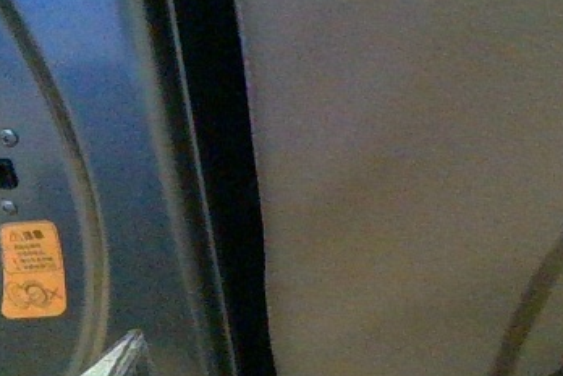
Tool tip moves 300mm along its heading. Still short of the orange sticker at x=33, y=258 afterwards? No
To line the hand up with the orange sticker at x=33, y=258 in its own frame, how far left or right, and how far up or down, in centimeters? 17.4cm left / 12.6cm down
